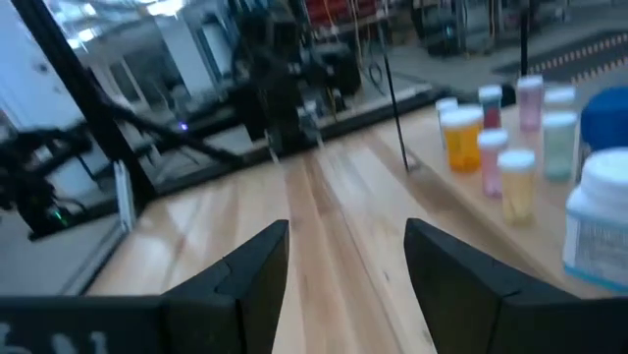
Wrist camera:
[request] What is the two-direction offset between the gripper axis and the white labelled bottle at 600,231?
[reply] Move 15.7 cm right and 3.9 cm down.
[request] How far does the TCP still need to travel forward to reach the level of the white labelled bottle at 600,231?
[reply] The white labelled bottle at 600,231 is 6.8 cm ahead.
